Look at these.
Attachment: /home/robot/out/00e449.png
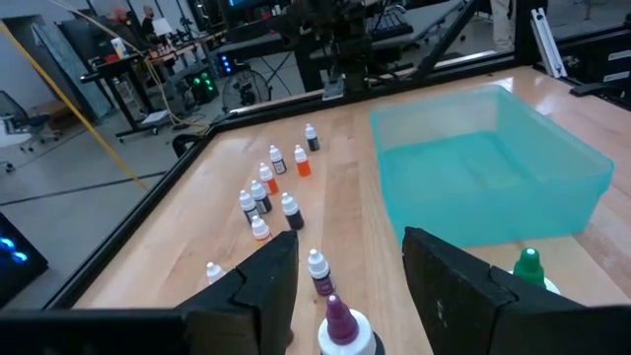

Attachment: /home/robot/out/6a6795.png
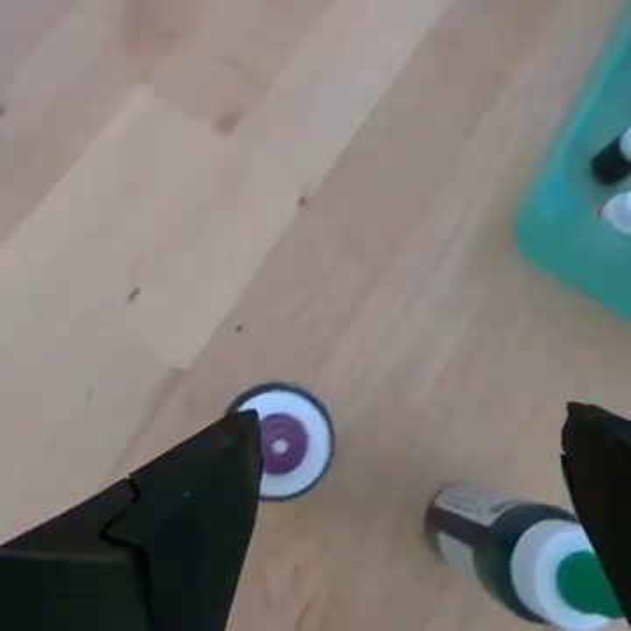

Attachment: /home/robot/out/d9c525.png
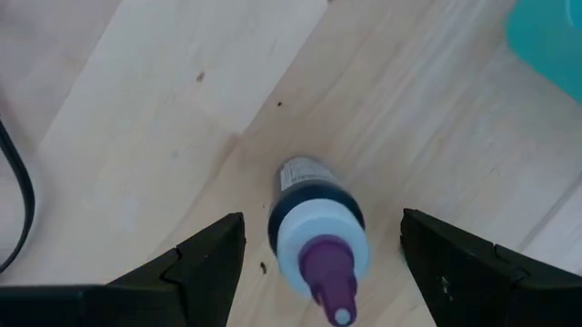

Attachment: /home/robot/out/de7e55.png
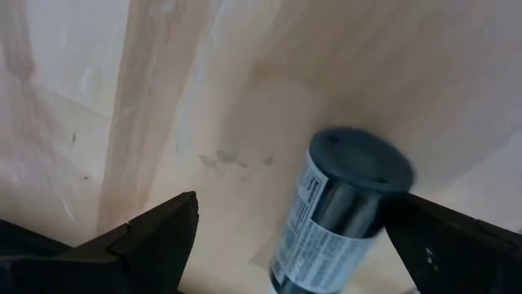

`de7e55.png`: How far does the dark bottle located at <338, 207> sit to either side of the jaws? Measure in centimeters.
1.6 centimetres right

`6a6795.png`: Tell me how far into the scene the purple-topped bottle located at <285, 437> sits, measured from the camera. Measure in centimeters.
roughly 14.5 centimetres

